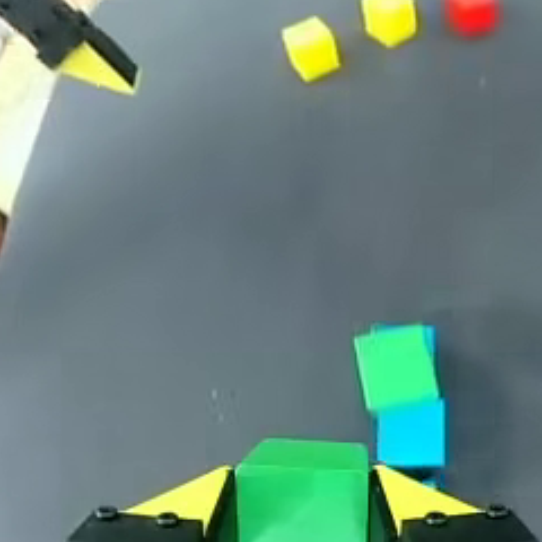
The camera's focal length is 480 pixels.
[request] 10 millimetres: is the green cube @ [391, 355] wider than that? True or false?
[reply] True.
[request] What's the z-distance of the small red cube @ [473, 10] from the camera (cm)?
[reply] 30.4
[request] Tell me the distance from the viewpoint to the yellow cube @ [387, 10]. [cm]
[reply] 31.0
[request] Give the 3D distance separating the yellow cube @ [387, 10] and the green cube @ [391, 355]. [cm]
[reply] 26.9
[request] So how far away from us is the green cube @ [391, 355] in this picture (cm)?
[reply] 19.1
